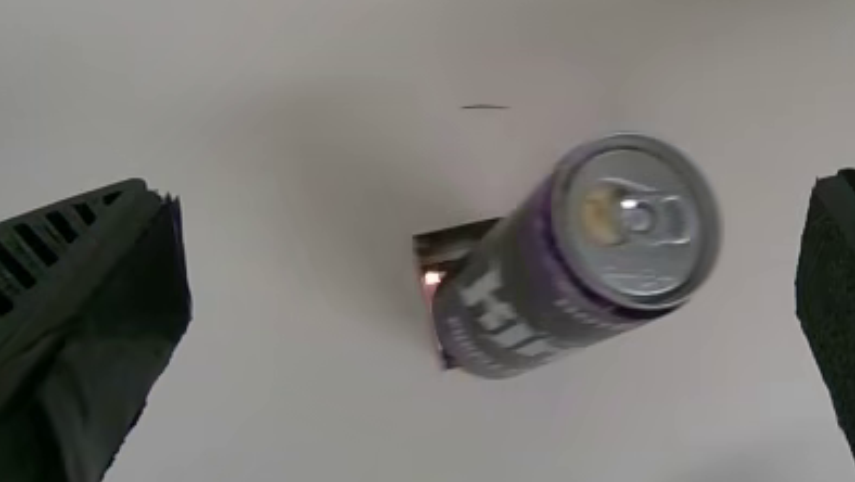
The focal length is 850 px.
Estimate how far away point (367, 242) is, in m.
0.370
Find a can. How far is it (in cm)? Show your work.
Position in the image: (610, 242)
Endpoints: (520, 208), (636, 325)
Apparent size = sqrt((636 - 520)**2 + (325 - 208)**2) = 165 px
Physical size ~ 5.1 cm
Distance from the camera = focal length * physical size / apparent size = 850 * 5.1 / 165 = 26.3 cm
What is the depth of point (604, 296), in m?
0.243
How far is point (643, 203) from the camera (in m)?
0.255
